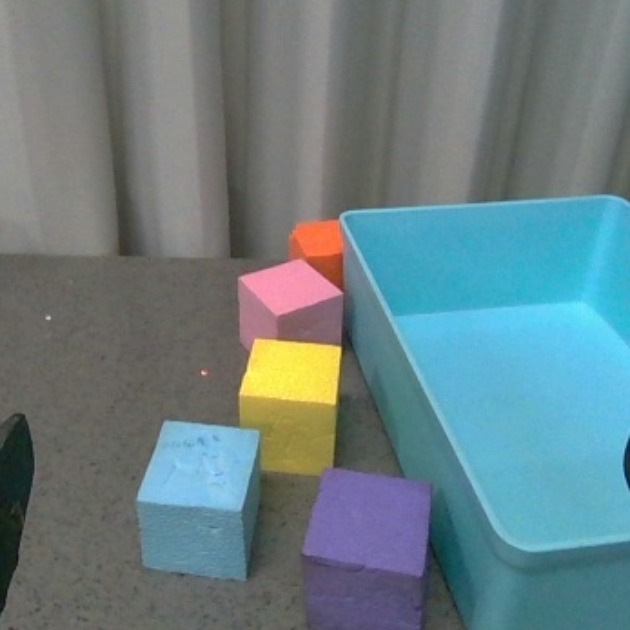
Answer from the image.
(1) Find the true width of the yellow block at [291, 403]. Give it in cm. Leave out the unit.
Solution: 6.1
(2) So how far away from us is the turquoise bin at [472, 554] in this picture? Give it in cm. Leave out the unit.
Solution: 34.1
